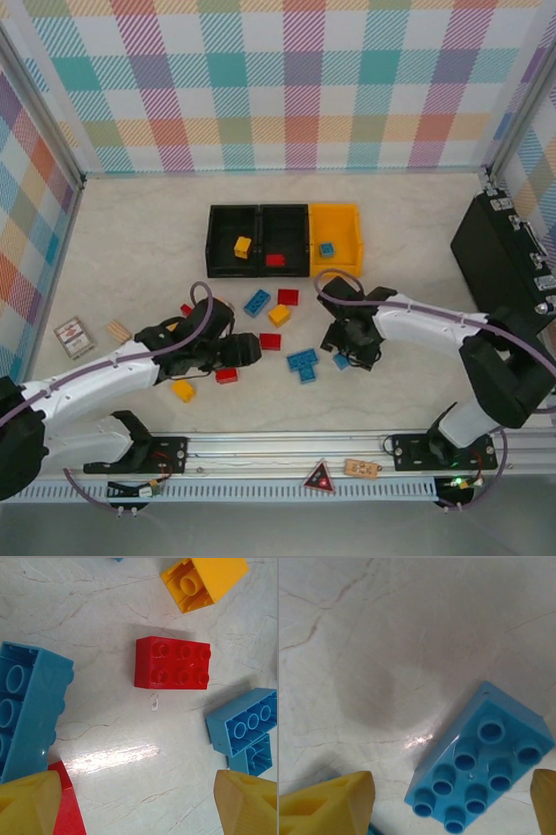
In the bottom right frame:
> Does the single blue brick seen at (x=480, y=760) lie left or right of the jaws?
right
